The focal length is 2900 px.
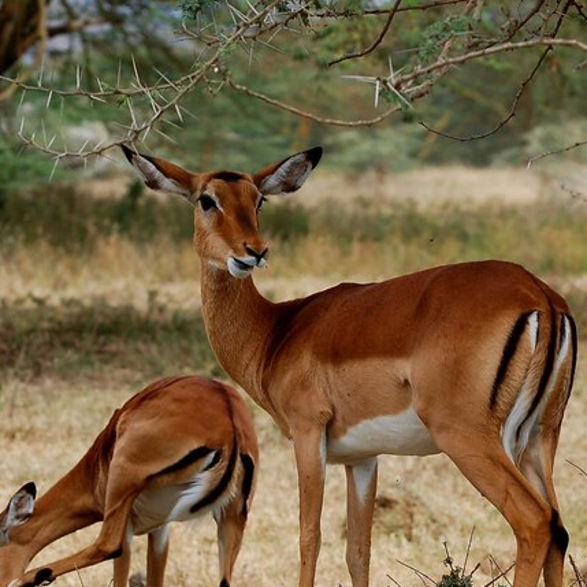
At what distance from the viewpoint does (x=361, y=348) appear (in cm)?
919

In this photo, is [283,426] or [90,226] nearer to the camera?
[283,426]

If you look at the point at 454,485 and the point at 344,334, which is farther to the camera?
the point at 454,485

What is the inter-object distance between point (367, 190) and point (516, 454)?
51.3 m

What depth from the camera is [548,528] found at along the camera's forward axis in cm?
829

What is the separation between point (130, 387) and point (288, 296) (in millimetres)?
7579

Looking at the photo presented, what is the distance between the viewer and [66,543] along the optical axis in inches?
553

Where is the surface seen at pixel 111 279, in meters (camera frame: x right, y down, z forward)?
(-1.83, -0.14, 29.20)

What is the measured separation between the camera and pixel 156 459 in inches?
425

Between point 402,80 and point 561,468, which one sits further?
point 561,468

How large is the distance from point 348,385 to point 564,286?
2055 centimetres

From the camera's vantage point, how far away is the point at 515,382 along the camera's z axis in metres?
8.51

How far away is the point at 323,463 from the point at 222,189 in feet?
3.60

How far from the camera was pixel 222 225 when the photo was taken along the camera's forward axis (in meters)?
9.92

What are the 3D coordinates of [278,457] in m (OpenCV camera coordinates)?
(-0.09, 0.97, 17.23)

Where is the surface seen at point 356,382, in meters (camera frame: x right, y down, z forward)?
(0.20, 0.28, 9.18)

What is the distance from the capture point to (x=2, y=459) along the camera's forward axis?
16378 millimetres

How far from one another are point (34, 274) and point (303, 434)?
19465mm

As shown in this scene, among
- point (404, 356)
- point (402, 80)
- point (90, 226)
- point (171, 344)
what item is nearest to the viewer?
point (402, 80)

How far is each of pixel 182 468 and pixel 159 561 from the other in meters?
0.56

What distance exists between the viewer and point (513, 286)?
28.6 feet

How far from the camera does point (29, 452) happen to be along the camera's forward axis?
16.8m

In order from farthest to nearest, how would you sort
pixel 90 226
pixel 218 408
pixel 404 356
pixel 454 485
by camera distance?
pixel 90 226
pixel 454 485
pixel 218 408
pixel 404 356
